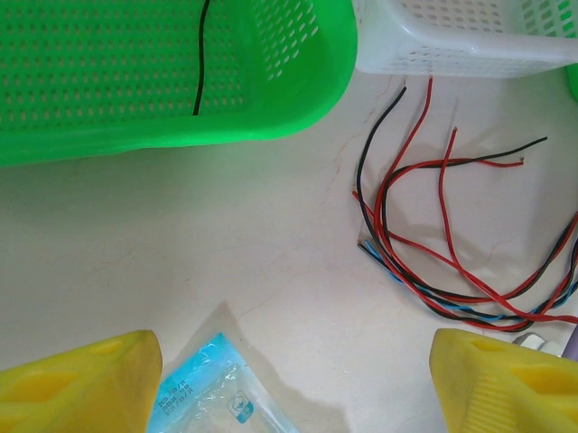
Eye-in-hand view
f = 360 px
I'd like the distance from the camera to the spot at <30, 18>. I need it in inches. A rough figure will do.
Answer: 9 inches
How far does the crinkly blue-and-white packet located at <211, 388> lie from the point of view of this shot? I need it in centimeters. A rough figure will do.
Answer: 23 centimeters
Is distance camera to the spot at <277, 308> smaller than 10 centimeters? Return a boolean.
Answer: false
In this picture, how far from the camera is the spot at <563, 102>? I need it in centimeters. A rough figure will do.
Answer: 37 centimeters
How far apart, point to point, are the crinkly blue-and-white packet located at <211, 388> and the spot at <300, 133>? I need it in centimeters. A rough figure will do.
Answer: 20 centimeters
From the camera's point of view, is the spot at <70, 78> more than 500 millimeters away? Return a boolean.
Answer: false
